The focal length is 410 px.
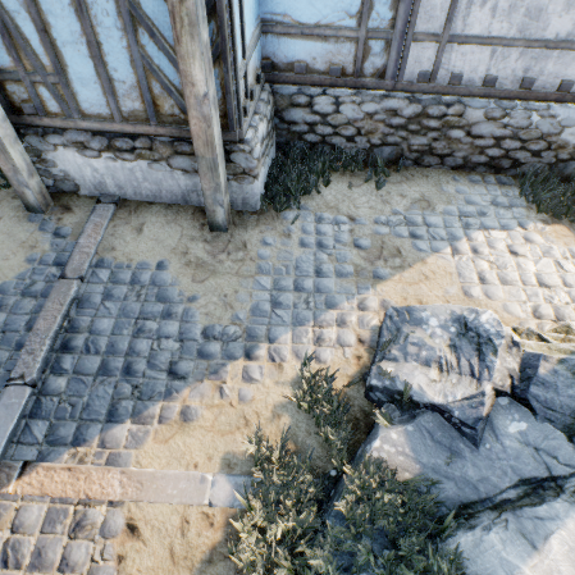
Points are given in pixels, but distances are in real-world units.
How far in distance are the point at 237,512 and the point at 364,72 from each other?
5676mm

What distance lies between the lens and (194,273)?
5101 mm

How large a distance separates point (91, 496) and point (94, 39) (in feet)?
14.8

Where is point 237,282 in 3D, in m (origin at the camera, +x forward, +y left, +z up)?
(5.01, 0.61, 0.04)

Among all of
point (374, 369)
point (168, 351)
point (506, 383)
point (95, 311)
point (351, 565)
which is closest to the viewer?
point (351, 565)

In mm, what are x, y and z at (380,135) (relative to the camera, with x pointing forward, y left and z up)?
(6314, -1373, 2204)

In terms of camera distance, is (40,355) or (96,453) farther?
(40,355)

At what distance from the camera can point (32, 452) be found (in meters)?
3.61

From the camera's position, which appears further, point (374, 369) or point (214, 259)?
point (214, 259)

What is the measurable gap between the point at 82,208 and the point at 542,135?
652 centimetres

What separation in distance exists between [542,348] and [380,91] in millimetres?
4067

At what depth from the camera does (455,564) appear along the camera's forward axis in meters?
2.74

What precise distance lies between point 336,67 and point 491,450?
5.11 m

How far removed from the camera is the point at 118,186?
589 cm

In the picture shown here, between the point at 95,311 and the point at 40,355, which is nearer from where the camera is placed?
the point at 40,355

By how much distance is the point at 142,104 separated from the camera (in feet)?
16.4

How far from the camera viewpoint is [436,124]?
240 inches

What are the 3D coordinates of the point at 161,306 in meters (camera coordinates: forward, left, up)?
(4.75, 1.46, -0.24)

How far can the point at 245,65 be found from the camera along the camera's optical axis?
16.2 ft

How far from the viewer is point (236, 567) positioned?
3037 mm

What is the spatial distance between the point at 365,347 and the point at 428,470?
1457 mm

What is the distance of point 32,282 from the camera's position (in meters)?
4.98

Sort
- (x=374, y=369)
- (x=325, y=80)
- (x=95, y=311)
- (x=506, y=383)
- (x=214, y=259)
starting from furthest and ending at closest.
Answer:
(x=325, y=80) > (x=214, y=259) > (x=95, y=311) > (x=374, y=369) > (x=506, y=383)
